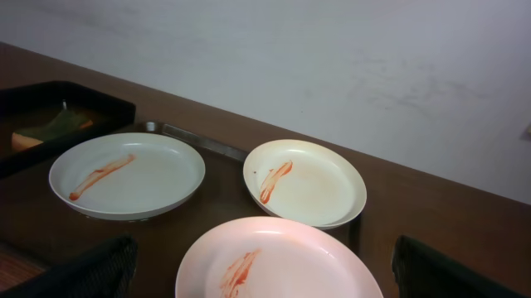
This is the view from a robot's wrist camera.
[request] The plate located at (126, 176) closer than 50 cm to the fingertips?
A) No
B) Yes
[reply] B) Yes
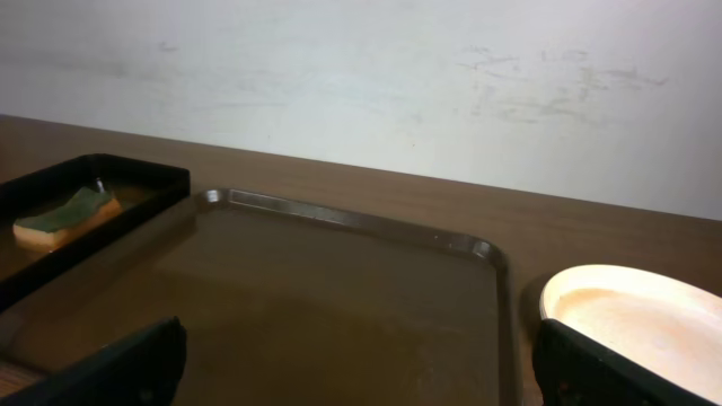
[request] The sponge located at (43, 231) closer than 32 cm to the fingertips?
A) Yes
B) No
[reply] B) No
